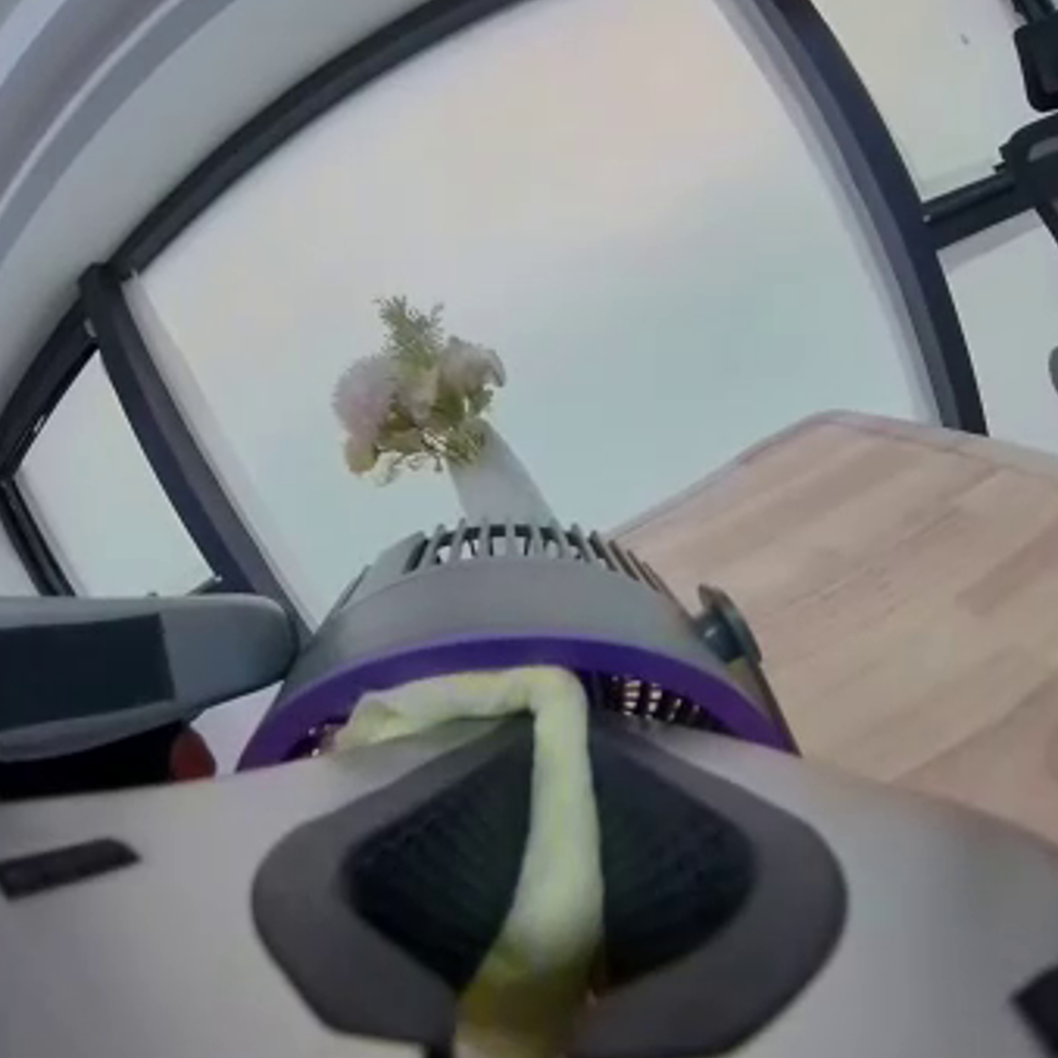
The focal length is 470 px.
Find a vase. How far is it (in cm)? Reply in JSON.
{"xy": [497, 491], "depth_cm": 40.5}
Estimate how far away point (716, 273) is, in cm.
88.9
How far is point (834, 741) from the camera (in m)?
0.19
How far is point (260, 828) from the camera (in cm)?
4.6
